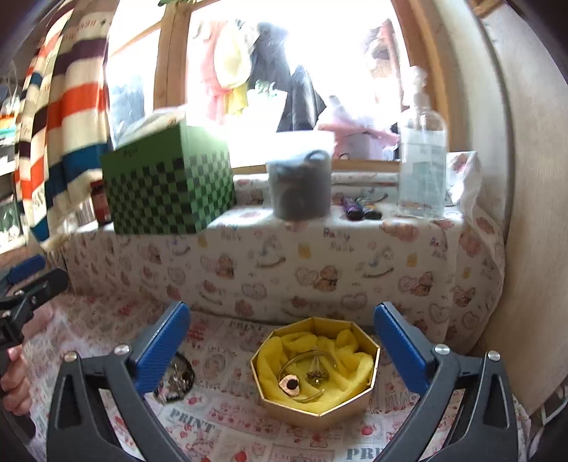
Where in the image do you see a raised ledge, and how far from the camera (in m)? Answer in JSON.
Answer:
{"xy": [319, 270], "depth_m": 0.257}

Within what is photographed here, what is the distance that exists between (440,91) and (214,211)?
43.8 cm

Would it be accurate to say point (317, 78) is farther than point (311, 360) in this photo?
Yes

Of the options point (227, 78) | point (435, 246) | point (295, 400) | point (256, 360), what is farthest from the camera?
point (227, 78)

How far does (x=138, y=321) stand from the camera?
0.943 ft

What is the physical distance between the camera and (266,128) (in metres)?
0.674

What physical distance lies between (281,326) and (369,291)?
0.129m

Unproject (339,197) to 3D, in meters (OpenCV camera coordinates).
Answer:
(0.087, -0.065, 0.323)

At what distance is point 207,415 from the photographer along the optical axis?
0.154 m

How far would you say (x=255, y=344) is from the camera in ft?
0.834

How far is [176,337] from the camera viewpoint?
0.285 ft

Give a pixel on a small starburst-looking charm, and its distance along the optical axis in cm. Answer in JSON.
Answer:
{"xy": [316, 376], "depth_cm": 18.6}

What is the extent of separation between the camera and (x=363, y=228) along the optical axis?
8.97 inches

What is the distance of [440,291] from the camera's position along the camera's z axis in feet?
0.715

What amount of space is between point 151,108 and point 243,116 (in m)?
0.339

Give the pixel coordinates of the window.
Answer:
(284, 53)

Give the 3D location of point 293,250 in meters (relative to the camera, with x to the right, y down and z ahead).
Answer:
(0.013, 0.012, 0.252)

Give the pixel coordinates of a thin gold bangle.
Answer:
(305, 360)

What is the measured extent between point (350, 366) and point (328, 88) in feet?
2.448

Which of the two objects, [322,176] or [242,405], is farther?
[322,176]

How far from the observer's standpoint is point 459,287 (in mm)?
225
